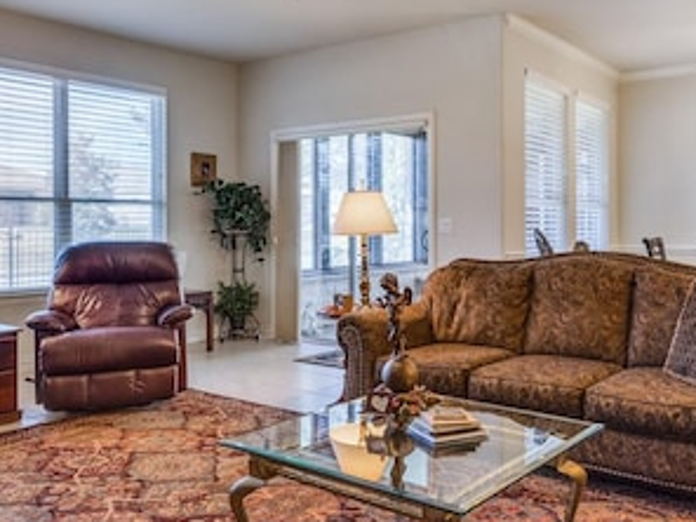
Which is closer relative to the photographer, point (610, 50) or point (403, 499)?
point (403, 499)

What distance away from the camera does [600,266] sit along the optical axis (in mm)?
3569

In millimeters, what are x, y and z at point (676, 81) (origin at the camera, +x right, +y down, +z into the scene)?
(3195, -1753, 6630)

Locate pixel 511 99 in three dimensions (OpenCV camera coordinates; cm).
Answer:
(122, -120, 517)

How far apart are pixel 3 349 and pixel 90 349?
19.2 inches

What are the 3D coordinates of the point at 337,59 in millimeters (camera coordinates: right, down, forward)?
(-75, -1724, 6067)

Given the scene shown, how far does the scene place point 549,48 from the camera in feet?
18.6

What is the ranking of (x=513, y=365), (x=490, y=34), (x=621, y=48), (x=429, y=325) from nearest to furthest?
(x=513, y=365) → (x=429, y=325) → (x=490, y=34) → (x=621, y=48)

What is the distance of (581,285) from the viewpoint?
3.57 m

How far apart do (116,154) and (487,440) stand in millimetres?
4616

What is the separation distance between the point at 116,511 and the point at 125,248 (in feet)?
7.93

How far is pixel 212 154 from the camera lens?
673 centimetres

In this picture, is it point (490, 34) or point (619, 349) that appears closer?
point (619, 349)

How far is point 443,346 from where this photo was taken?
3730 mm

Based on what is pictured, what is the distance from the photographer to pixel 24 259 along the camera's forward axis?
18.2ft

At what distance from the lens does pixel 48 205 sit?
18.6 ft

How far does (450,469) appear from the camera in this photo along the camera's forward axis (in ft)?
6.87

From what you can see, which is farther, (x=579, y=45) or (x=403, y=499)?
(x=579, y=45)

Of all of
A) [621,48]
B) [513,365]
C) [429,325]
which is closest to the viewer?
[513,365]

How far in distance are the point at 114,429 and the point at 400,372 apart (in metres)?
2.24

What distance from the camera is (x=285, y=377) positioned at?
5232mm

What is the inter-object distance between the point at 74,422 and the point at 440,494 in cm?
293

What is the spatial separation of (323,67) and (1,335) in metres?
3.33
